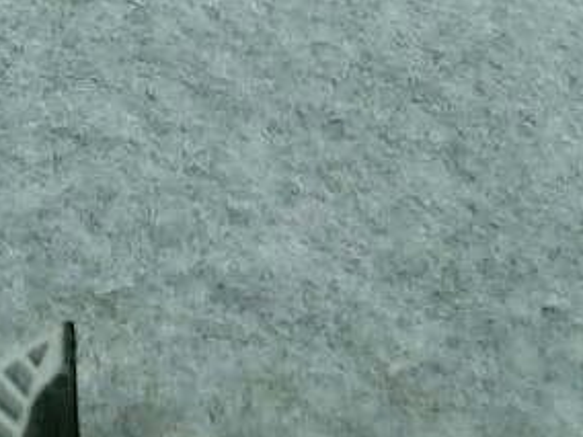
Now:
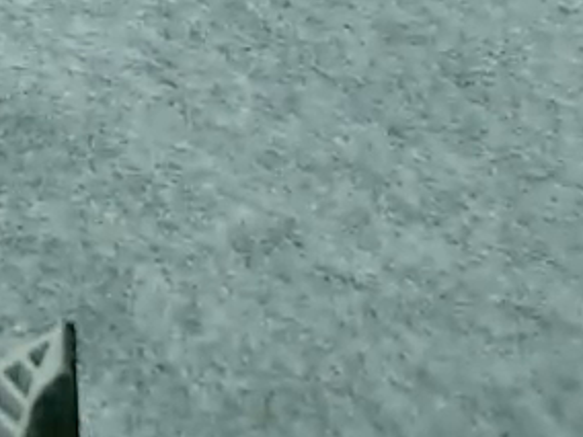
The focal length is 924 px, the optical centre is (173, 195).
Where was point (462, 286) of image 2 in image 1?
[0, 121]
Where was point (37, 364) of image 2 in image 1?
on the gripper
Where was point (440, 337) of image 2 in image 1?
out of view
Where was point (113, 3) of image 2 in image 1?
out of view
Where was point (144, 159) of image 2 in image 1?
out of view
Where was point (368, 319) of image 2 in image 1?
out of view
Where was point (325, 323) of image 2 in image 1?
out of view
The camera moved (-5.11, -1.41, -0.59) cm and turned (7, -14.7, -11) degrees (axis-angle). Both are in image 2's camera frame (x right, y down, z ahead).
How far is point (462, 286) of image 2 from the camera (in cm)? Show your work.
Same point in image 1: (0, 121)
Lens distortion: small
Corrected for the turn = (0, 121) rotated by (-7, 14.7, 11) degrees = (244, 226)
Parallax in x = 244 − 462 = -218 px
Pixels from centre = 244 − 173 = 71 px
Depth = (focal length × move right − pixels from centre × move ahead) ÷ parallax = (924 × (-5.11) − 71 × (-0.59)) ÷ (-218) = (-4721.64 − (-41.89)) ÷ (-218) = -4679.75 ÷ (-218) = 21.5 cm
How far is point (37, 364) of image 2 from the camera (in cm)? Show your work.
Same point in image 1: it moves with the camera, so can't triangulate
Depth by eye ≈ 11.7 cm
